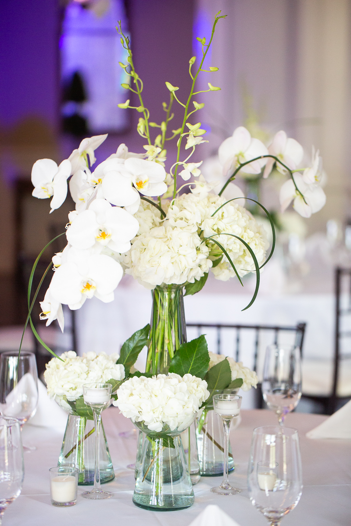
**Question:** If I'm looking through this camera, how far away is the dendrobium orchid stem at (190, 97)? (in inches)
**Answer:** About 58.6 inches.

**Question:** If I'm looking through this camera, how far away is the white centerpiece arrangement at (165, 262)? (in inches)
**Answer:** About 56.7 inches.

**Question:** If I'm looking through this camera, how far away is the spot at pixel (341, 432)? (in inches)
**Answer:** About 73.7 inches.

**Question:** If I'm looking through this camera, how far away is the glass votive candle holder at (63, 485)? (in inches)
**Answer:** About 57.4 inches.

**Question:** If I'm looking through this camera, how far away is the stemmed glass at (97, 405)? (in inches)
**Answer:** About 57.9 inches.

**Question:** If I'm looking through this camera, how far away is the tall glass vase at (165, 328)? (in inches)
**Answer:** About 61.8 inches.

